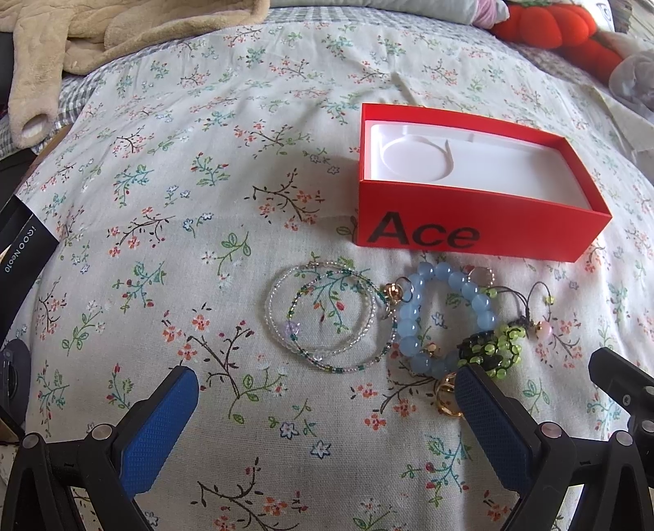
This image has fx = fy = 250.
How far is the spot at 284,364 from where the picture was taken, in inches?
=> 6.3 inches
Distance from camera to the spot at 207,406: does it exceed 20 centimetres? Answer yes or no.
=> no
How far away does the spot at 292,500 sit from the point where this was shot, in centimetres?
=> 11.7 centimetres
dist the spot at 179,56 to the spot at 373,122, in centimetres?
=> 42.7 centimetres
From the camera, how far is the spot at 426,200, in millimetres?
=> 155 millimetres
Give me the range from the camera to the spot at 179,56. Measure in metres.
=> 0.368 metres
